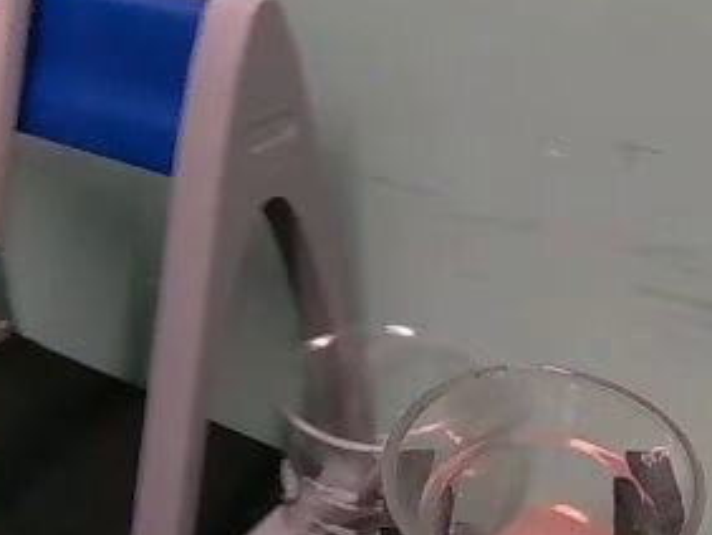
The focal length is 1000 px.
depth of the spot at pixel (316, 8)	45 centimeters.
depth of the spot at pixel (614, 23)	37 centimeters.
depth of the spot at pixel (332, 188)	48 centimeters.
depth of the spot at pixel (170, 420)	39 centimeters.
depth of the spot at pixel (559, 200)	41 centimeters.
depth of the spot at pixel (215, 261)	38 centimeters.
